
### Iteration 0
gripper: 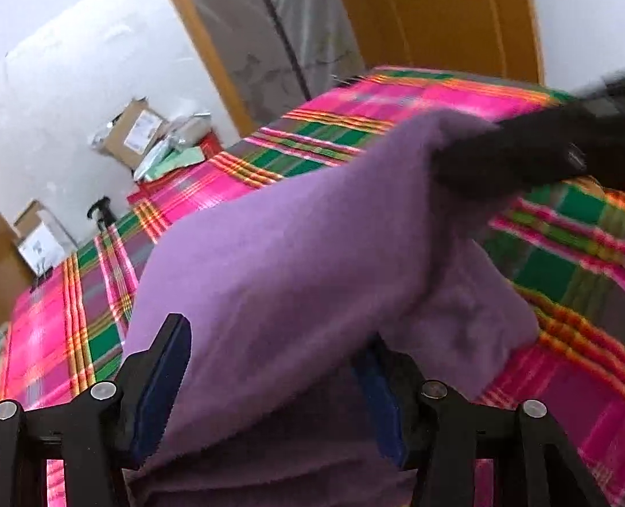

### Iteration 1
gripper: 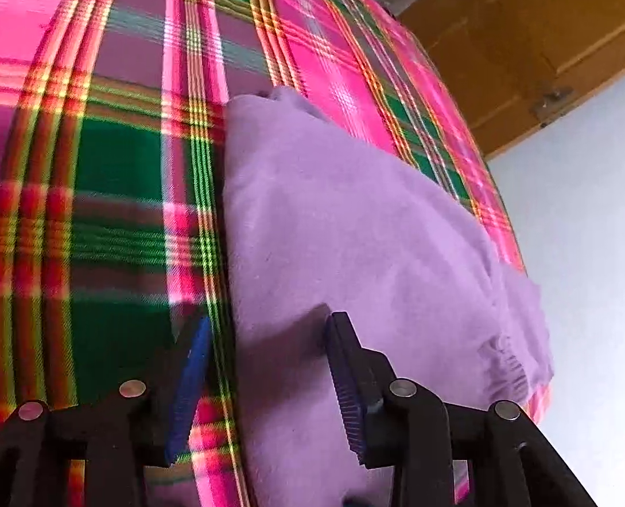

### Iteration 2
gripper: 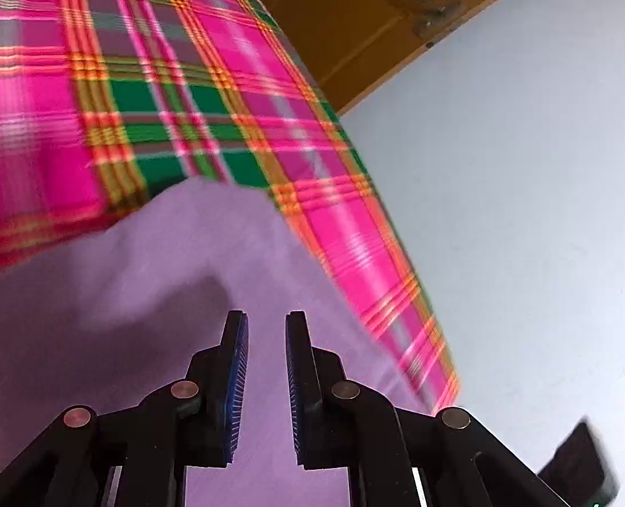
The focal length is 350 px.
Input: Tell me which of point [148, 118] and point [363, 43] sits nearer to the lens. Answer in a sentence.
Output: It's point [148, 118].
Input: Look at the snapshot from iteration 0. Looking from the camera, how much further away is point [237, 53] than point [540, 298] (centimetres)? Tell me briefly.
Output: By about 117.8 centimetres.
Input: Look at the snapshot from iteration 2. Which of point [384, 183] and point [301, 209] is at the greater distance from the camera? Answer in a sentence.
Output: Point [384, 183] is deeper.
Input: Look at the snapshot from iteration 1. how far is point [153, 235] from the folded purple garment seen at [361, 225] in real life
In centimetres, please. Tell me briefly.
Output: ~8.9 centimetres
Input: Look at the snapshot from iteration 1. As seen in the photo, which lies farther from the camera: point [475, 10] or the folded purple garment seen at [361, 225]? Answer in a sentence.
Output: Point [475, 10] lies farther out.
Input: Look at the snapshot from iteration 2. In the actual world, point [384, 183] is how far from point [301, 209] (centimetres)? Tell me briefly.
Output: approx 107.3 centimetres
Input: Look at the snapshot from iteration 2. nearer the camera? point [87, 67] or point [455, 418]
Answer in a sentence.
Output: The nearer one is point [455, 418].
